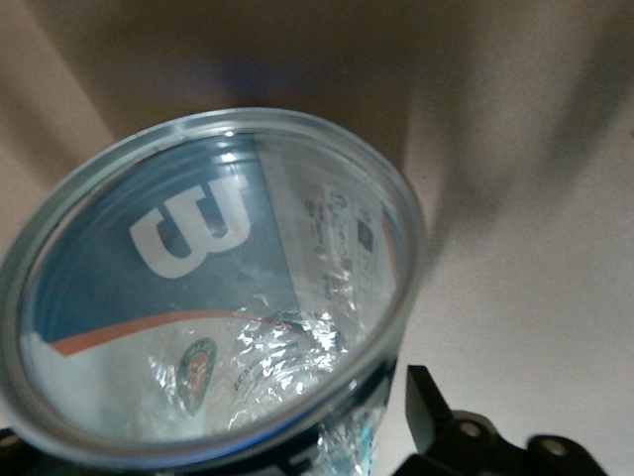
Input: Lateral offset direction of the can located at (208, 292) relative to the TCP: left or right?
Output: Left.
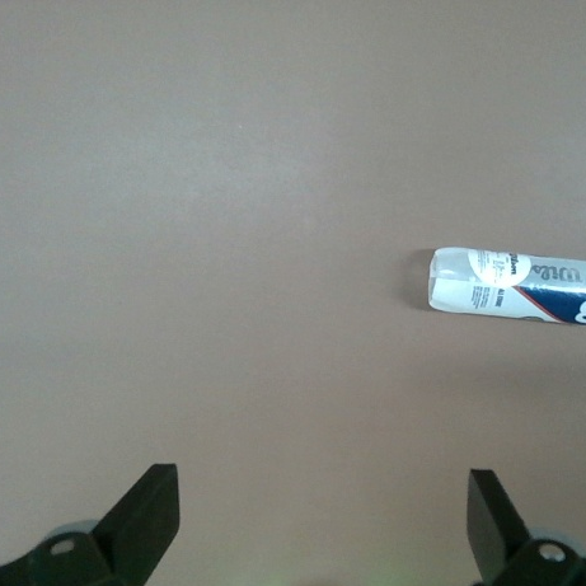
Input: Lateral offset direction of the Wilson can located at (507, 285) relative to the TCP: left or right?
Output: Right.
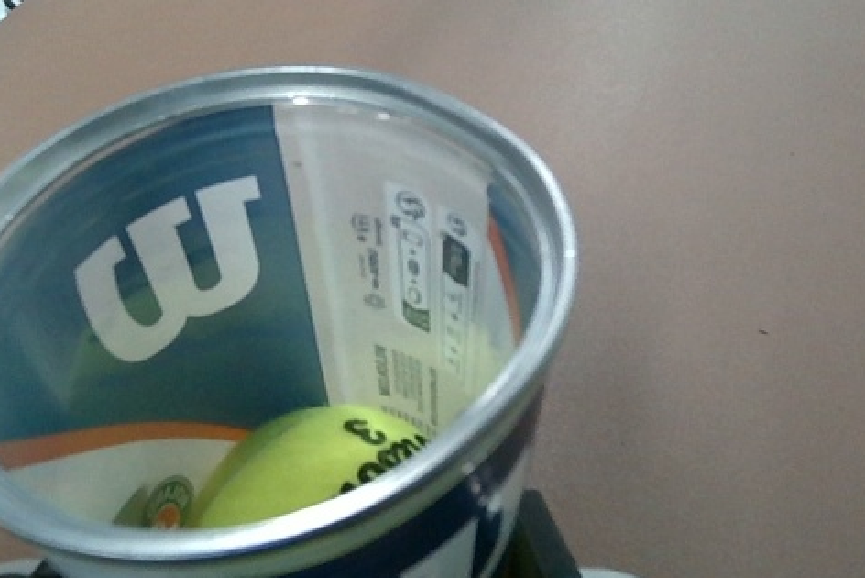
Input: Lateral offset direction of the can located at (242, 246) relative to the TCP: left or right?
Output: Left.
